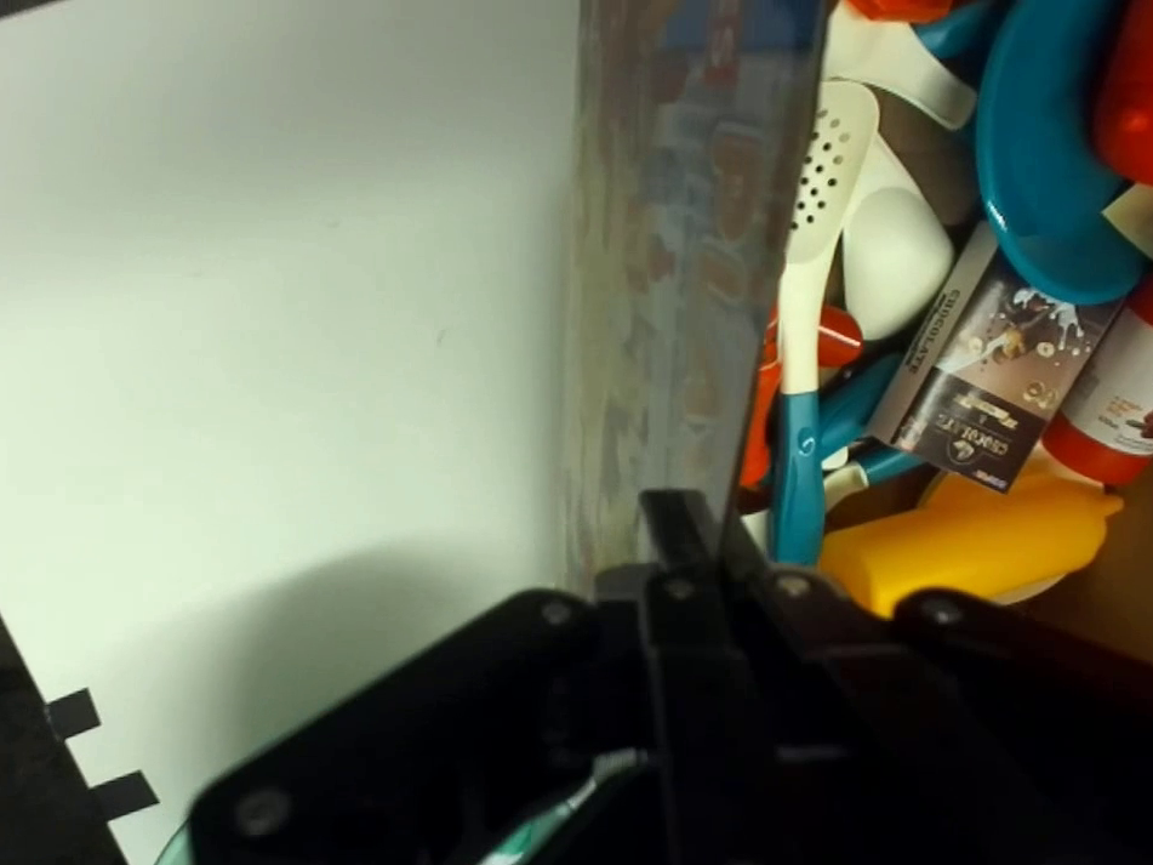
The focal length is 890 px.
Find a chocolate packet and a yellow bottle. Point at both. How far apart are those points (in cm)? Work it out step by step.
Chocolate packet: pixel (1009, 369), depth ≈ 27.1 cm
Yellow bottle: pixel (972, 547), depth ≈ 28.4 cm
Difference in the image plane ≈ 5.6 cm
Depth difference = 28.4 - 27.1 = 1.3 cm
Distance = √(difference in the image plane² + depth difference²) = √(5.6² + 1.3²) = 5.7 cm
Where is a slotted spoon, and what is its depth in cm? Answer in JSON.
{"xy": [802, 365], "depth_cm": 27.9}
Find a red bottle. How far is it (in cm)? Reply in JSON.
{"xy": [1148, 382], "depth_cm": 26.5}
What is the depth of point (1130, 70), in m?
0.232
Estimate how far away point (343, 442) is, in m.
0.358
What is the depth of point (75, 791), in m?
1.194
